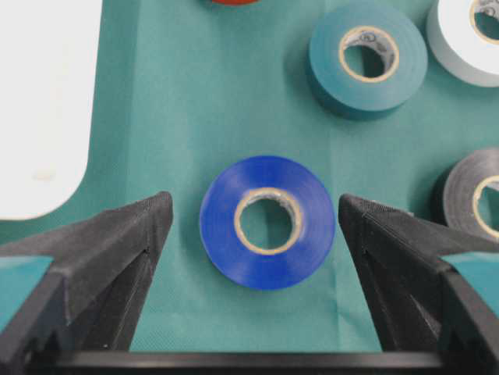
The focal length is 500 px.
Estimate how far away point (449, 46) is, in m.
0.301
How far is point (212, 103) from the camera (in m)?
0.301
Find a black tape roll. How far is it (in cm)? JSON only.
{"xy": [475, 173], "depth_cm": 28.1}
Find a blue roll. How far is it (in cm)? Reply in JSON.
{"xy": [260, 177], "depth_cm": 27.3}
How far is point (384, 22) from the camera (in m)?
0.300
